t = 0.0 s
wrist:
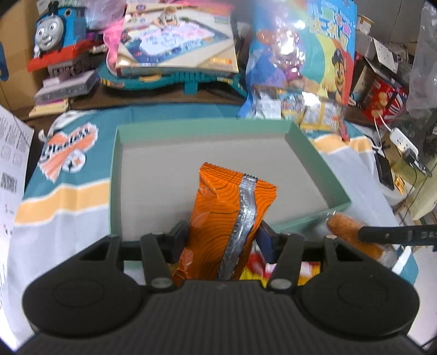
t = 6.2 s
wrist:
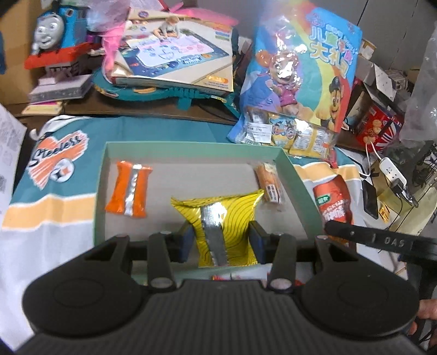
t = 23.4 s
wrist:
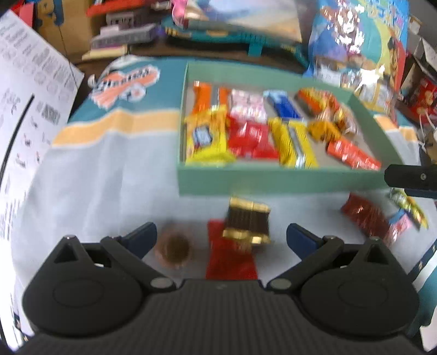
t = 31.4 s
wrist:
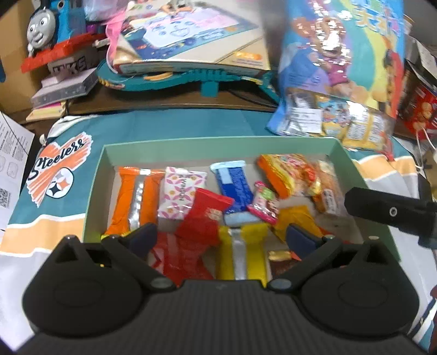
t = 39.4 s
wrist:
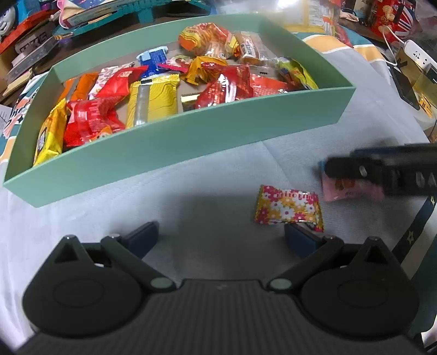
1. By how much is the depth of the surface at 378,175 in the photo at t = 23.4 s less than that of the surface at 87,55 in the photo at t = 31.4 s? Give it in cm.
20.0 cm
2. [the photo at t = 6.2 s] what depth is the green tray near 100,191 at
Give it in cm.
26.6 cm
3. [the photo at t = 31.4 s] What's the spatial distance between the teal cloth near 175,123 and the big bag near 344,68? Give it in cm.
35.5 cm
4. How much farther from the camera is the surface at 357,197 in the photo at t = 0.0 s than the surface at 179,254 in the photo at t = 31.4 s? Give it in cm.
20.2 cm
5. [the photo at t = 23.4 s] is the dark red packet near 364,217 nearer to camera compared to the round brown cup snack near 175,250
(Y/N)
N
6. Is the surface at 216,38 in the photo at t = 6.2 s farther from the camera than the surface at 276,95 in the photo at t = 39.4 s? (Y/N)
Y
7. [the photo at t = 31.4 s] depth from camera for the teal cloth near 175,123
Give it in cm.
37.3 cm
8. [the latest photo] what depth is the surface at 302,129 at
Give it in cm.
20.1 cm
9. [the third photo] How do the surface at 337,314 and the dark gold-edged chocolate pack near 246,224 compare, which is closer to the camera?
the surface at 337,314
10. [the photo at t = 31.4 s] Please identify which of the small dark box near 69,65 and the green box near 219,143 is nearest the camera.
the green box
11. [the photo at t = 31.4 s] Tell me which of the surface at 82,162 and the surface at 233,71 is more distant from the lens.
the surface at 233,71
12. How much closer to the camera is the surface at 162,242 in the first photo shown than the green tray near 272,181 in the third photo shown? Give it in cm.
11.1 cm
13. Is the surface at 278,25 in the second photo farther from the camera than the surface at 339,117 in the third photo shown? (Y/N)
Y
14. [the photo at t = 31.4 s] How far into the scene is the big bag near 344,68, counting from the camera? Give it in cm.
30.5 cm
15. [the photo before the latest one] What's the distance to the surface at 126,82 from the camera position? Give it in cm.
33.3 cm
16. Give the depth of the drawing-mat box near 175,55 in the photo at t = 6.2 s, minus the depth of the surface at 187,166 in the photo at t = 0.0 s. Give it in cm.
6.8 cm
